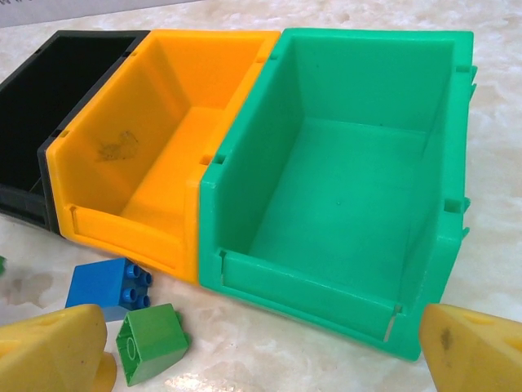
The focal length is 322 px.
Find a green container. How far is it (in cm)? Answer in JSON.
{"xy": [358, 163], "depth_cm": 24.5}
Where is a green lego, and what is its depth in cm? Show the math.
Location: (151, 342)
Edges: (118, 352), (187, 334)
Span in the image = √((187 − 118)² + (352 − 334)²) = 71 px
Real span ≈ 4.4 cm
Depth = focal length × real span ÷ span in the image = 322 × 4.4 ÷ 71 = 20.0 cm
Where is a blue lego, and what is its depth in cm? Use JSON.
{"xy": [102, 286], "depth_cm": 20.4}
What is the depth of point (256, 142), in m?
0.197
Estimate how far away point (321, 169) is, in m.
0.250
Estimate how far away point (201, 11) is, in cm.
44.0
